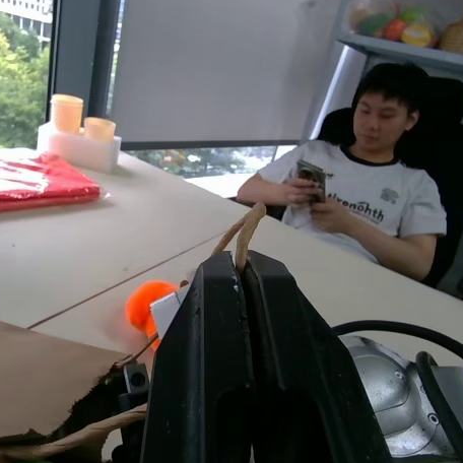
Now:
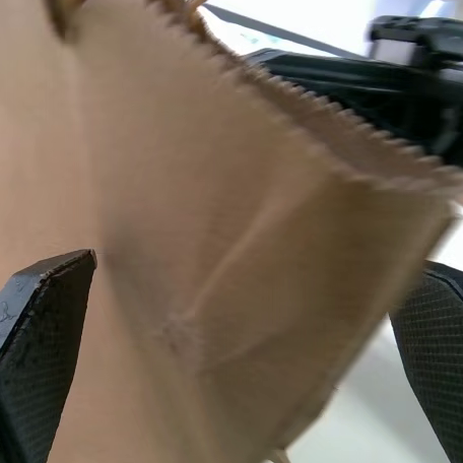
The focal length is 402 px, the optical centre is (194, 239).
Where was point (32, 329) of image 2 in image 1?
on the gripper
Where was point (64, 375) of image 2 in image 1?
on the gripper
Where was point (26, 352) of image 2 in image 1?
on the gripper
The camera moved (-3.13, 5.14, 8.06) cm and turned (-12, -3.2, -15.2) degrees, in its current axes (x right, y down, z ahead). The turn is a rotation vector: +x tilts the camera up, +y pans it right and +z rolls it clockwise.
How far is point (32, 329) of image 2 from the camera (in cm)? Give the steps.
Same point in image 1: it moves with the camera, so can't triangulate
Depth ~ 6.5 cm
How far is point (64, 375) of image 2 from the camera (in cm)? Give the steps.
Same point in image 1: it moves with the camera, so can't triangulate
Depth ~ 7.8 cm
